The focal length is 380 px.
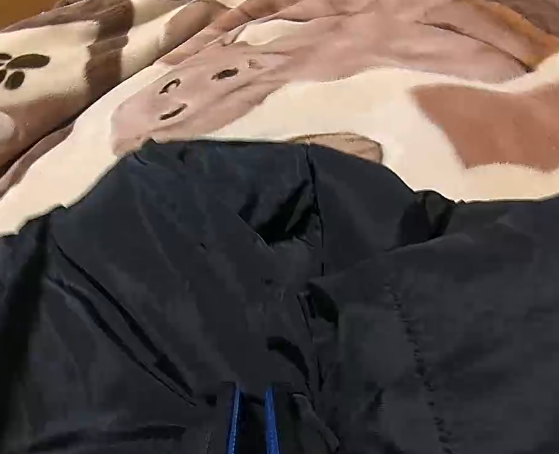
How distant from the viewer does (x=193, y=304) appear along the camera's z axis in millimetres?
130

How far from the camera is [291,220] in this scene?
0.159 metres

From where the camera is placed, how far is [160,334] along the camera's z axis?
0.126 meters

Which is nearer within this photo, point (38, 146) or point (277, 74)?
point (277, 74)

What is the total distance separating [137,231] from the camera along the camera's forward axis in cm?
15.2

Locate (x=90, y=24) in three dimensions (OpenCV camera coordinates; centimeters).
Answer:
(-34.5, -41.1, 59.6)

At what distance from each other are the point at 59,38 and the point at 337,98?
0.562m

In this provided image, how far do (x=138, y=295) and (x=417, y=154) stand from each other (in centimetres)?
18.8

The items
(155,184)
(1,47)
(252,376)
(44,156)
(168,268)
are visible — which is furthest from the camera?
(1,47)

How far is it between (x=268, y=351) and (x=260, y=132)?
22.0 cm

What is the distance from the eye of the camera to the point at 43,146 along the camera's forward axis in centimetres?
47.8

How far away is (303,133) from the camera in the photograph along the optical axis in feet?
0.934

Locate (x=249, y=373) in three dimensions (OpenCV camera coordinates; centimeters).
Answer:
(-0.9, 4.6, 11.4)

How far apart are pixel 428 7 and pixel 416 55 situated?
0.189 metres

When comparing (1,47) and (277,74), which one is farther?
(1,47)

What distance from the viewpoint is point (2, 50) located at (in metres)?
0.493

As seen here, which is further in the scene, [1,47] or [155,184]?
[1,47]

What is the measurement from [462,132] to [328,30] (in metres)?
0.306

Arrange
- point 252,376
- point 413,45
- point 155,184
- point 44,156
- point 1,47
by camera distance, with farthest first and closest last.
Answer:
point 1,47, point 44,156, point 413,45, point 155,184, point 252,376

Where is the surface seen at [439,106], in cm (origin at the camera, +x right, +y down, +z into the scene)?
(12.1, -9.6, 26.5)

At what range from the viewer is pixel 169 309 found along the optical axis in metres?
0.130

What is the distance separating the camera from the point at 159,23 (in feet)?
2.006

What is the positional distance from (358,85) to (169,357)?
0.282 meters
